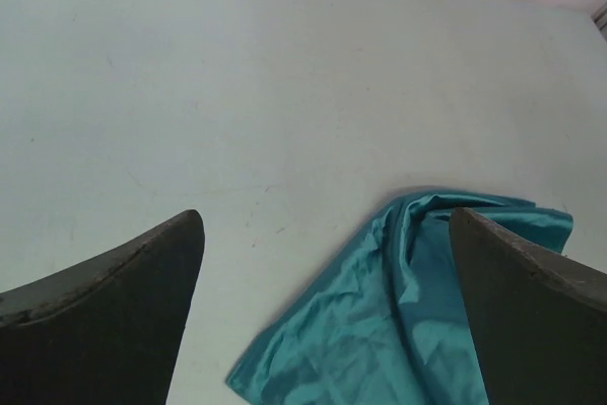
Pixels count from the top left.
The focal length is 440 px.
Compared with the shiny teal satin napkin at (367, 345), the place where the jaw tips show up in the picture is higher.
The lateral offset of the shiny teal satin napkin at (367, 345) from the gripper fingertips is 4.1 cm right.
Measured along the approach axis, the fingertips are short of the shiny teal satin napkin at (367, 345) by 5.1 cm.
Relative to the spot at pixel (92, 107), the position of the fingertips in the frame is lower.
